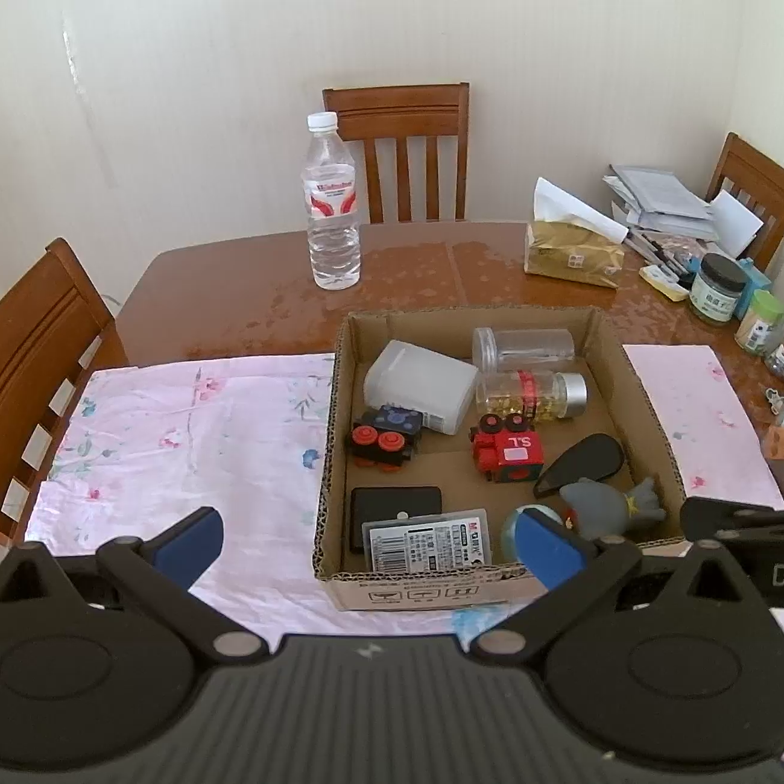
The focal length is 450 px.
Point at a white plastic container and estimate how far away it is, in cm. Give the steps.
Pixel: (409, 377)
Edge pixels: (369, 368), (470, 403)
Span in pixels = sqrt((470 - 369)^2 + (403 - 368)^2) = 107 px
Physical span: about 8.8 cm
Distance from the camera = focal length * physical span / span in pixels = 450 * 8.8 / 107 = 37.0 cm
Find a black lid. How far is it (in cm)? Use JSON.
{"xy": [717, 268], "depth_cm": 43.1}
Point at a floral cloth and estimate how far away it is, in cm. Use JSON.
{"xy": [161, 442], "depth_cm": 41.1}
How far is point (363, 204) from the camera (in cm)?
120.6
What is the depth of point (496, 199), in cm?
124.5
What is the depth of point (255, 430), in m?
0.412
